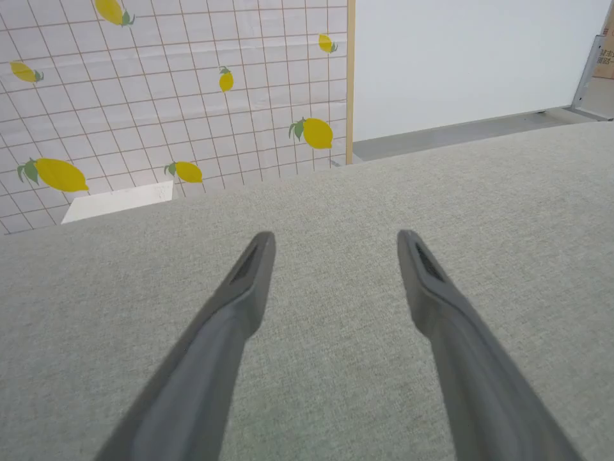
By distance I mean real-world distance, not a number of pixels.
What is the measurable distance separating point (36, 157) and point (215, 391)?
2.721 feet

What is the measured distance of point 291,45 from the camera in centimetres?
67.8

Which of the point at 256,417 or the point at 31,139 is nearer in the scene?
the point at 256,417

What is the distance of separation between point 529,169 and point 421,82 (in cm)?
83.7

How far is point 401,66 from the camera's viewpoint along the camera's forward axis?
0.941 m

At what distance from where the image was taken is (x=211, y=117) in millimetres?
717

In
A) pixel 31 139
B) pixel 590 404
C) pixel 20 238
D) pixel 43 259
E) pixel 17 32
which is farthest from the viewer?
pixel 31 139

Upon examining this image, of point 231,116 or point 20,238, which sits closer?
point 20,238

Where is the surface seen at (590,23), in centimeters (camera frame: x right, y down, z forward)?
(111.0, -81.1, 107.7)

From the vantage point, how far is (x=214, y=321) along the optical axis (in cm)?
7.4

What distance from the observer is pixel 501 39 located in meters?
0.995

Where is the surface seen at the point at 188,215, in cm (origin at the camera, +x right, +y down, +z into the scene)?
(-9.8, -1.3, 26.6)

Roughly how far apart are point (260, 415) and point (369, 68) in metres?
0.988

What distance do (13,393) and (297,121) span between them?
29.03 inches

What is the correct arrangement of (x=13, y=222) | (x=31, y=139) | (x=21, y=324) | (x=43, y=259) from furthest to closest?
(x=13, y=222) > (x=31, y=139) > (x=43, y=259) > (x=21, y=324)

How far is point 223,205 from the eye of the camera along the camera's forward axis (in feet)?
0.911

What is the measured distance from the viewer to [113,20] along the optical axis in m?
0.562

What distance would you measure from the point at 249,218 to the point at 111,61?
22.64 inches

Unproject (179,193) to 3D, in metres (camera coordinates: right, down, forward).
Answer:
(-0.321, -0.096, 0.800)

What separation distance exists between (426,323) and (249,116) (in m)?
0.743

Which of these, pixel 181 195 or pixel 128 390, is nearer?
pixel 128 390

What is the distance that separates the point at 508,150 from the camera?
34.5 cm

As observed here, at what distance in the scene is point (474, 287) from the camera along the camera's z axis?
0.177m
